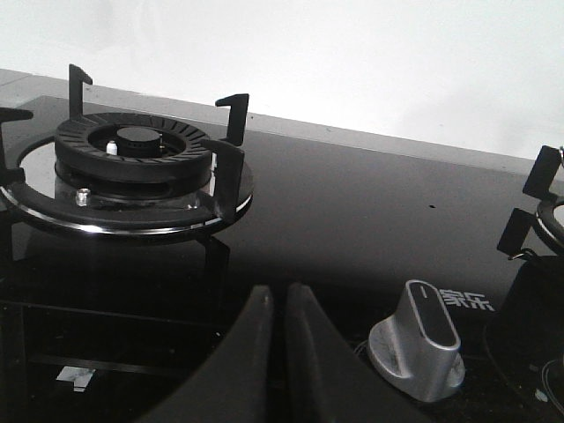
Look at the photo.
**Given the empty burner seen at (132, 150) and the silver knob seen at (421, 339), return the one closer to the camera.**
The silver knob

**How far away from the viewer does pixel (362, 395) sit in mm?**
68 millimeters

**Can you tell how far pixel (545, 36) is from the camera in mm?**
553 millimeters

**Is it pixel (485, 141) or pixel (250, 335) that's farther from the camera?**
Pixel (485, 141)

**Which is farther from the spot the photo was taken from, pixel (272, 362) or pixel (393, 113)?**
Pixel (393, 113)

